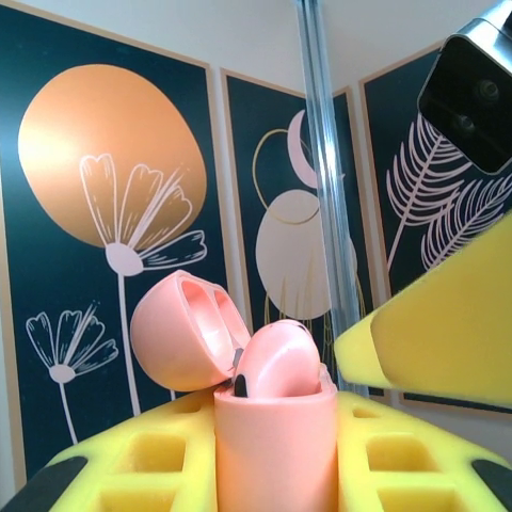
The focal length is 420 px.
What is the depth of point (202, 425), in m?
0.071
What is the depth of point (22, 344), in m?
0.478
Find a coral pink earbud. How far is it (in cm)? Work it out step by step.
Position in the image: (278, 367)
Opposite edges: (239, 358), (319, 358)
Size in the image = 319 - 239 = 80 px
Actual size ≈ 1.4 cm
Depth = focal length * actual size / size in the image = 420 * 1.4 / 80 = 7.3 cm
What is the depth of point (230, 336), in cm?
9.2
